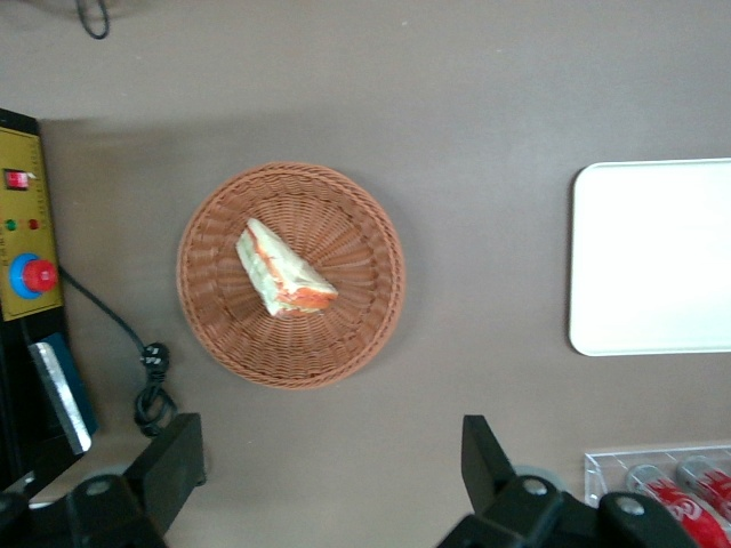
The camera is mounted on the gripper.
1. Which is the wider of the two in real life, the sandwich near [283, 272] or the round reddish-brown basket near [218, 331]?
the round reddish-brown basket
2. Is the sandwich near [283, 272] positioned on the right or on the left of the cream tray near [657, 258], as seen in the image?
left
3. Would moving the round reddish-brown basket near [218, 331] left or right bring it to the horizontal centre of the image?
right
